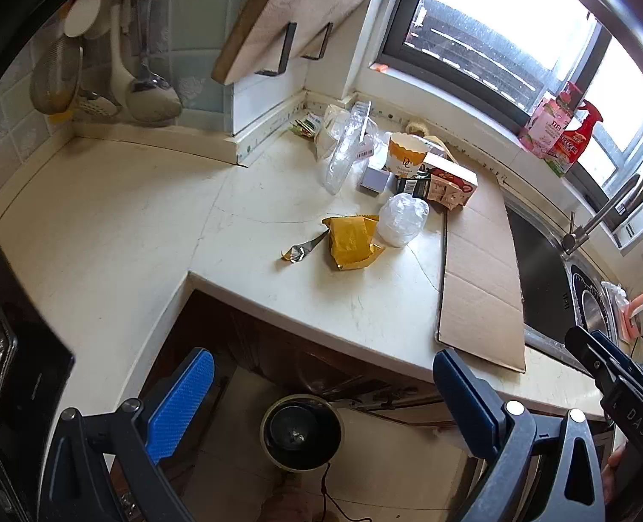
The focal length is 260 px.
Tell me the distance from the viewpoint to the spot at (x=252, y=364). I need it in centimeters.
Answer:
70.7 centimeters
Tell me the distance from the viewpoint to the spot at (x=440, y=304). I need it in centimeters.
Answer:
29.3 centimeters
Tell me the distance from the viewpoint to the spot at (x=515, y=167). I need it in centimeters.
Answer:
52.2 centimeters
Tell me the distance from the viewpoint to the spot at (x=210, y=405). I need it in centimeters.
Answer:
65.7 centimeters
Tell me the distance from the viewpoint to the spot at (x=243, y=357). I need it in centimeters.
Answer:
68.2 centimeters
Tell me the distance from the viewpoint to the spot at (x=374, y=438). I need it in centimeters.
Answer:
81.4 centimeters
